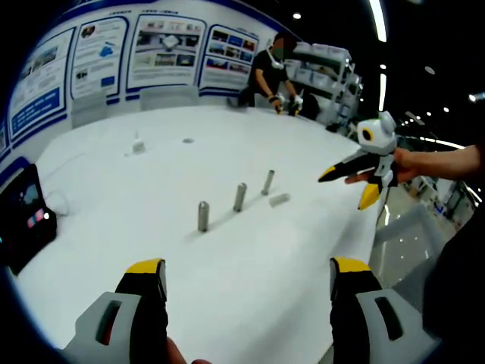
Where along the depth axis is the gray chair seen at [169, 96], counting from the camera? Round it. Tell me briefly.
I'd say 33 inches.
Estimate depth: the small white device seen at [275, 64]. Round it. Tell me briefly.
Somewhere near 45 inches.
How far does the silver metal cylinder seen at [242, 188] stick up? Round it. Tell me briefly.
It's 2 inches tall.
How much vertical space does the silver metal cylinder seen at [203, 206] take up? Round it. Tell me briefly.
Its top is 2 inches up.
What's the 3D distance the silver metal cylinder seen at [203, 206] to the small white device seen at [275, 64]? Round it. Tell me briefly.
Best guess: 59 inches.
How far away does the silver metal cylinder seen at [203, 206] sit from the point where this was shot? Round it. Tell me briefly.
I'd estimate 8 inches.
